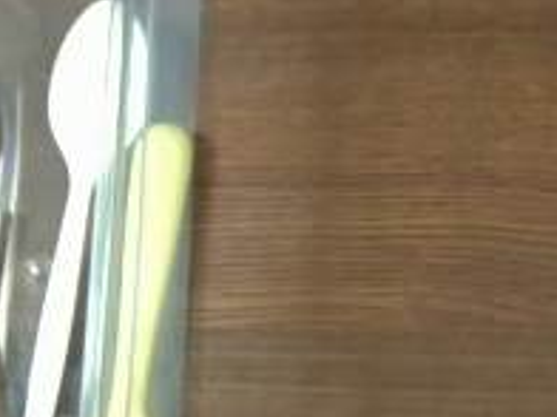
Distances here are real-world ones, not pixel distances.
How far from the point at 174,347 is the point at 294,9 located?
0.445ft

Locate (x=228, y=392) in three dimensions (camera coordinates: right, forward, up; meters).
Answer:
(-0.017, 0.344, -0.066)

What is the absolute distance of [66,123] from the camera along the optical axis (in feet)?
1.189

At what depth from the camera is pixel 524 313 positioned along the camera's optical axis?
0.325 m

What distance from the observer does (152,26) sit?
1.061ft

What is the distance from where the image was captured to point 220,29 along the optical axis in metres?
0.365

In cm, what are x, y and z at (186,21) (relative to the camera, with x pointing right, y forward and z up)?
(-3.4, 35.3, 7.2)

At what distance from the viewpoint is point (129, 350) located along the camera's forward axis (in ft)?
1.096

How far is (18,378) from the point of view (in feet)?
1.173

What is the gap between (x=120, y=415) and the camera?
0.322 metres

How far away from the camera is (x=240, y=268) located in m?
0.349

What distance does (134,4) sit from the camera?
0.898 feet

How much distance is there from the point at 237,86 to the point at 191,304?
0.085 m

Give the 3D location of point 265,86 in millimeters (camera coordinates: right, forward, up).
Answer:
(-4, 358, 47)
